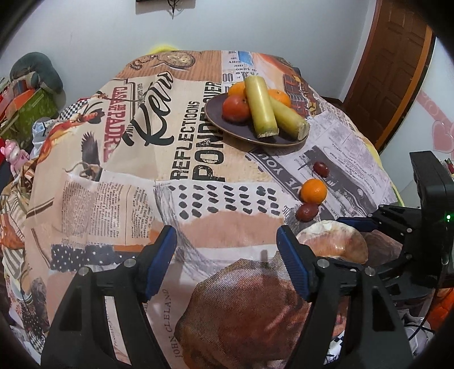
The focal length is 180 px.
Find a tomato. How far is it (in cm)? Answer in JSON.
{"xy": [235, 106], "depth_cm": 26.4}
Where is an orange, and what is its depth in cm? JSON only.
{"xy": [314, 191], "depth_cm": 19.2}
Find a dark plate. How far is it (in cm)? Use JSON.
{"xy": [243, 131], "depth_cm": 27.8}
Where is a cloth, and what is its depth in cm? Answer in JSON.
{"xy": [141, 160], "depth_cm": 22.4}
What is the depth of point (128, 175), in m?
0.199
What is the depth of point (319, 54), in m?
1.233
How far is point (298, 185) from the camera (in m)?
0.225
